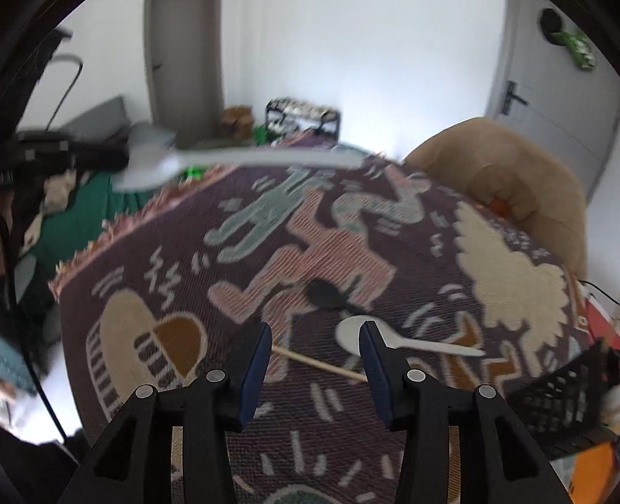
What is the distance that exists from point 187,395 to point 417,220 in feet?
1.165

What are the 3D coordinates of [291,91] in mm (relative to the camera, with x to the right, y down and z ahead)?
(-171, -1455, 1900)

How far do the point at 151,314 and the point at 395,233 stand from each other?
1.018 feet

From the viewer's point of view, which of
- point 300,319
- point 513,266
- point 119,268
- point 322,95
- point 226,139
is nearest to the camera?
point 300,319

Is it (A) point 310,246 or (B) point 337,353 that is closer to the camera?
(B) point 337,353

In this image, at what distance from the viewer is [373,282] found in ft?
0.843

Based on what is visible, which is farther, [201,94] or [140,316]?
[201,94]

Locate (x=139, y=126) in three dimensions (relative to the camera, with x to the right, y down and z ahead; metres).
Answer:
(-1.377, -1.035, 1.467)

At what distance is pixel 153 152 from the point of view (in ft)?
0.414

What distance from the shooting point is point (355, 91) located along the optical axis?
5.090ft

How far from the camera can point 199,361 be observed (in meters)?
0.184

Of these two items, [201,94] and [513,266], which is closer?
[513,266]

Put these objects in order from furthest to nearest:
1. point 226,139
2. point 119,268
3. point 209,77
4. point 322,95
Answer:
point 226,139, point 209,77, point 322,95, point 119,268

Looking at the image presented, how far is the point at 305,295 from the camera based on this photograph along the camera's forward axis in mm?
241

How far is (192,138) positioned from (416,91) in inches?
88.93

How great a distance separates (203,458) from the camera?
0.040 metres

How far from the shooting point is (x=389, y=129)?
5.165 ft

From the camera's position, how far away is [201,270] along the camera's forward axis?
0.259 m

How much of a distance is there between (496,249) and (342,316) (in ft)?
0.924

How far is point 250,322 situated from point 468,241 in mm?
319

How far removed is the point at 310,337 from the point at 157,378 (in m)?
0.147

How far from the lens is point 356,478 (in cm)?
12.3

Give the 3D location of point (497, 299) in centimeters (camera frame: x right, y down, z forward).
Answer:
(23.5, 5.7, 24.3)
